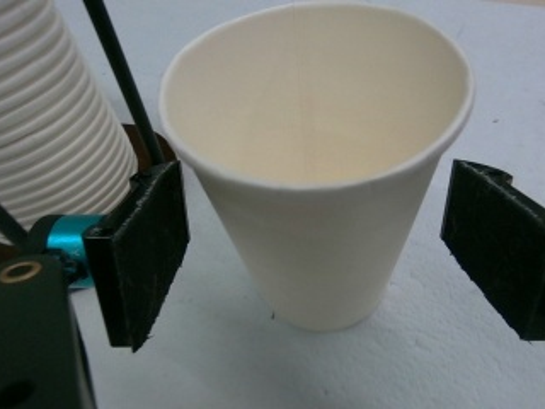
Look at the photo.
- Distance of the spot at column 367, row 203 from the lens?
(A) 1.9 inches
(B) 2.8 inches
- B
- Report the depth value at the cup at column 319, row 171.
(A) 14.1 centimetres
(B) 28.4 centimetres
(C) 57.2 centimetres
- A
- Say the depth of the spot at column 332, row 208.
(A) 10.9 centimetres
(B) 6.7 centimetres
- B
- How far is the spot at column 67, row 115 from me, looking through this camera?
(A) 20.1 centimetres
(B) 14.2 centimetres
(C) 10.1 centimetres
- B
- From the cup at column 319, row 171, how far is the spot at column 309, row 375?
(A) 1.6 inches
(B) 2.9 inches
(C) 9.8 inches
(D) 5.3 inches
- B
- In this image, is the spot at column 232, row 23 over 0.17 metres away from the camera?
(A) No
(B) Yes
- A
